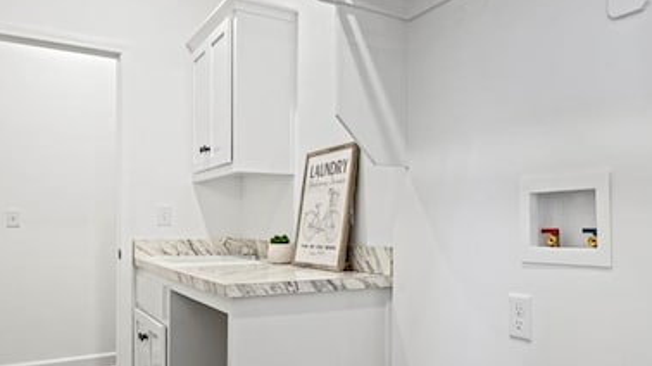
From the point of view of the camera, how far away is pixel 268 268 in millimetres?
2279

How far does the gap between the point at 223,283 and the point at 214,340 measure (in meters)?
0.78

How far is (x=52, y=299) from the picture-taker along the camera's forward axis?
394cm

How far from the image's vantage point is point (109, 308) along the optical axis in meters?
4.06

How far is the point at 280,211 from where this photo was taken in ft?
9.25

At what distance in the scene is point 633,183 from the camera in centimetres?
110

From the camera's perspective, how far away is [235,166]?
2.58m

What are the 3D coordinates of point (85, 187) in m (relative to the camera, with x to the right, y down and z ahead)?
(-1.71, 0.05, 4.12)

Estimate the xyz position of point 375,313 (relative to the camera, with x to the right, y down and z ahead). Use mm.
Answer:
(170, 448, 1840)

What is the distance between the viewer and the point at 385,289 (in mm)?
1862

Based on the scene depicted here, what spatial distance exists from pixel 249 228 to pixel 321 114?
1051mm

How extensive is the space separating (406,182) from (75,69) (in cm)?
320

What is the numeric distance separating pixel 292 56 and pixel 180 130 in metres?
0.92

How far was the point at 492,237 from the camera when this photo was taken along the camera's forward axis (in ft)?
4.75

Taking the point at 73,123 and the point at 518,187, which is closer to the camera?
the point at 518,187

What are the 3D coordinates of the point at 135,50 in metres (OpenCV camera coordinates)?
(-1.02, -0.70, 3.16)

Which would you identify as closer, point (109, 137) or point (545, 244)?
point (545, 244)

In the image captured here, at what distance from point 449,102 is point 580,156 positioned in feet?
1.66

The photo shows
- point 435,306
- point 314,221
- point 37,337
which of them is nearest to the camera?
point 435,306

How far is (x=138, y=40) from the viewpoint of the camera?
10.4 ft

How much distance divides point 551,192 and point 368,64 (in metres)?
0.76

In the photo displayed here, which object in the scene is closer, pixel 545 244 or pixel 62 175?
pixel 545 244

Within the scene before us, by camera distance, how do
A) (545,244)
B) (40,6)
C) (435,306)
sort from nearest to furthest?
(545,244)
(435,306)
(40,6)
